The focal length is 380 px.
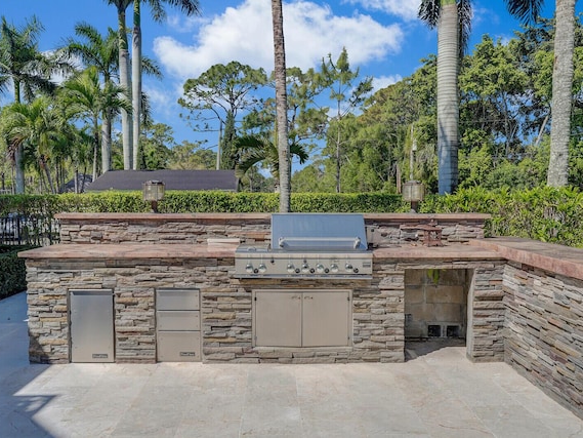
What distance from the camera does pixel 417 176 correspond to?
1863 centimetres

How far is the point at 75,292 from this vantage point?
14.2 feet

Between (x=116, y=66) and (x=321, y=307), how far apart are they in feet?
59.8

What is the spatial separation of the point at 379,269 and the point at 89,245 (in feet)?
12.5

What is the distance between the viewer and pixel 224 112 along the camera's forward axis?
29931mm

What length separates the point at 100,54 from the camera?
56.8 ft

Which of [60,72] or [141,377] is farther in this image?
[60,72]

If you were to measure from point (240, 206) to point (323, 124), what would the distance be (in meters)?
15.2

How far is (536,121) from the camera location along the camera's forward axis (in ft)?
71.5

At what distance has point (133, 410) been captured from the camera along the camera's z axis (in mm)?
3436

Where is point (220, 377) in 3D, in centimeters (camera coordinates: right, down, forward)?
(-76, 170, 410)

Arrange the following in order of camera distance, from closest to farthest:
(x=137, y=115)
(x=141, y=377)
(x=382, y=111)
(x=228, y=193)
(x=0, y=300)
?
(x=141, y=377) < (x=0, y=300) < (x=228, y=193) < (x=137, y=115) < (x=382, y=111)

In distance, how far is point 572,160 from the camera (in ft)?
52.7

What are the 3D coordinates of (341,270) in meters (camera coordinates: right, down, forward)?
(0.55, 0.56, 4.21)

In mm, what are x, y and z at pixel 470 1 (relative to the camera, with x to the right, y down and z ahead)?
(4860, -5894, 10586)

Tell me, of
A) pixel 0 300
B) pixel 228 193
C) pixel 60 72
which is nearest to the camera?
pixel 0 300

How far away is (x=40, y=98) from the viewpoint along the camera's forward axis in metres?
14.6

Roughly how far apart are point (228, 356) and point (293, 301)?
3.26 ft

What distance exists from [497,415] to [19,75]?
77.2ft

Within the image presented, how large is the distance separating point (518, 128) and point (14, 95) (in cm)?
2701

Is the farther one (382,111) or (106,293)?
(382,111)

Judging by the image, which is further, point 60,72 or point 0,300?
point 60,72

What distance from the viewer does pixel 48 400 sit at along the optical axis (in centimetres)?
359
